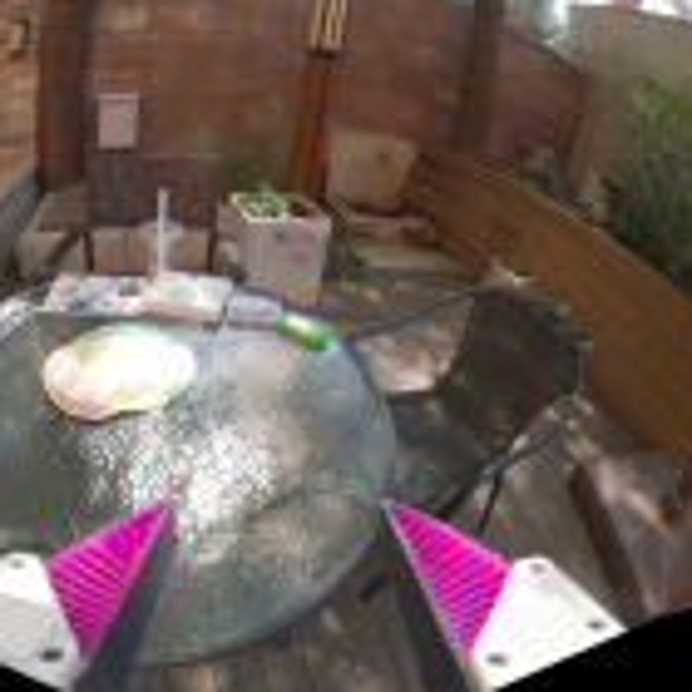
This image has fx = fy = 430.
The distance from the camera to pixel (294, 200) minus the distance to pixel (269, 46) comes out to -0.58 metres.
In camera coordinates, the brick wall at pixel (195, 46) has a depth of 2.72 metres.
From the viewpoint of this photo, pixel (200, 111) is 3.07 metres away.
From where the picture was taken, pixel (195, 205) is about 1.40 metres away.
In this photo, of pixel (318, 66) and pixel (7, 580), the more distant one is pixel (318, 66).
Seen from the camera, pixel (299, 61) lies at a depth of 3.11 metres.
